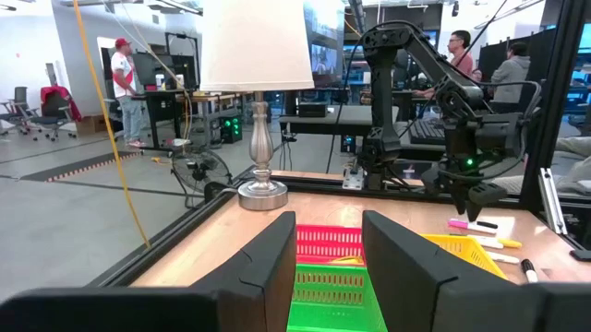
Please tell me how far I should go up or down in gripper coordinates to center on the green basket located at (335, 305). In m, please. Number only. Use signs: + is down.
+0.262
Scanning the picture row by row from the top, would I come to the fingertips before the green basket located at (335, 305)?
yes
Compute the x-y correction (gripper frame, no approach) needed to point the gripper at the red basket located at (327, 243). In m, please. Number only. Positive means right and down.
(+0.041, +0.251)
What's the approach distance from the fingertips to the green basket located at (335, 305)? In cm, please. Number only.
22.5
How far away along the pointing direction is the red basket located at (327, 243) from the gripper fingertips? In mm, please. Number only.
361
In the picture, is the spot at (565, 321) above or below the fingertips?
below
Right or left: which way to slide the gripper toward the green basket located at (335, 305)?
right
